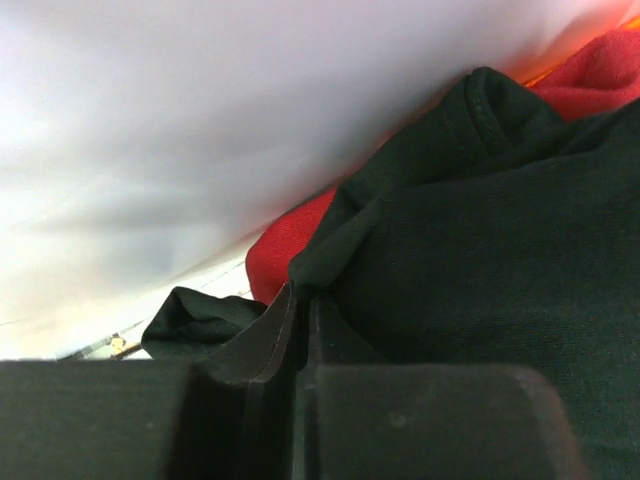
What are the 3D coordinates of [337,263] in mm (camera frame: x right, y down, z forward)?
(5, 6, 132)

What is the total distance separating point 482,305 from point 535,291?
0.014 meters

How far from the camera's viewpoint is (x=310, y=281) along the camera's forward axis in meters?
0.133

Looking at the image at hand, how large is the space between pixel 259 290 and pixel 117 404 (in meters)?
0.164

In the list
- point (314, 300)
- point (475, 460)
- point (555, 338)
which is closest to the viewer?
point (475, 460)

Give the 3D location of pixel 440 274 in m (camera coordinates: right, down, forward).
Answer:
(0.035, 0.009, 0.117)

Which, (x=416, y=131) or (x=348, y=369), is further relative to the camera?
(x=416, y=131)

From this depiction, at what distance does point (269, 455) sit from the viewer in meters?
0.065

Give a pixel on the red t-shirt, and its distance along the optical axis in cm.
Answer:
(285,245), 17.5 cm

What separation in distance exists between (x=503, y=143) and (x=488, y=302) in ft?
0.170

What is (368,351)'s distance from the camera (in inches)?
3.35

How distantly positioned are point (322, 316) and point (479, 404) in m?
0.078

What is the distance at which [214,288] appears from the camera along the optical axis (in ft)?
0.924

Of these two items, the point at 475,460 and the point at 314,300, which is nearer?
the point at 475,460

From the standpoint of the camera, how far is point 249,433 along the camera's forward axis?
5.5cm

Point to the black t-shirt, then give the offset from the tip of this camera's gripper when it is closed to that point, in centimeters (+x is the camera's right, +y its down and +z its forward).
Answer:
(480, 250), offset (5.2, -1.7, -3.6)

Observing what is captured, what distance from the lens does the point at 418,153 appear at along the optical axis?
0.441 ft

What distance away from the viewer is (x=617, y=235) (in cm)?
9.9

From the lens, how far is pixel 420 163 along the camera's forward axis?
0.134 meters
